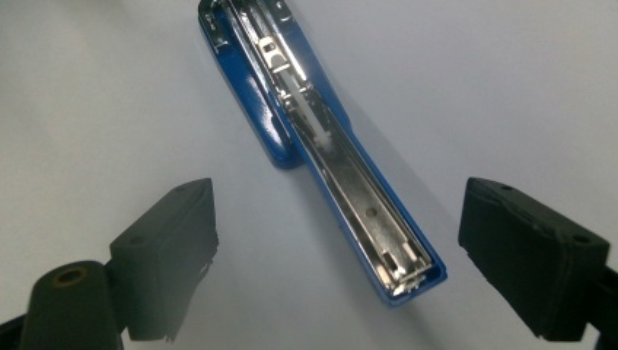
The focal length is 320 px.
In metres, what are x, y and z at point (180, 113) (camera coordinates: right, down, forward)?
(-0.079, -0.038, 0.194)

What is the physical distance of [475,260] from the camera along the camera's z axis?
0.297 ft

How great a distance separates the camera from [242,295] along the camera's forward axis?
15.5 centimetres

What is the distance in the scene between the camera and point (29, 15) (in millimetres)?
231

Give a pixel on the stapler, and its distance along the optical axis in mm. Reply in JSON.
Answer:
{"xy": [343, 168], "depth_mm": 130}

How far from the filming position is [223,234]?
16.7 cm

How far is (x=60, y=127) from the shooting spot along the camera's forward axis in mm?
195

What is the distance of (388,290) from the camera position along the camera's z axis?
0.10m

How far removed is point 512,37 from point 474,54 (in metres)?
0.03

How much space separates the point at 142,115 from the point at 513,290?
204 mm

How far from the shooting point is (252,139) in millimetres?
185

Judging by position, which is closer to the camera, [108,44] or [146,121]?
[146,121]

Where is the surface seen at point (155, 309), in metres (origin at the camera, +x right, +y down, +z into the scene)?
(-0.032, 0.028, 0.065)

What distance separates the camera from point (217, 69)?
20.5cm

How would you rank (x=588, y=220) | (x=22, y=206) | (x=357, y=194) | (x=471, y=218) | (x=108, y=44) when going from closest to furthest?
(x=471, y=218) → (x=357, y=194) → (x=588, y=220) → (x=22, y=206) → (x=108, y=44)

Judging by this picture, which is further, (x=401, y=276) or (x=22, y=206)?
(x=22, y=206)

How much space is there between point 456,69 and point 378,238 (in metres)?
0.14
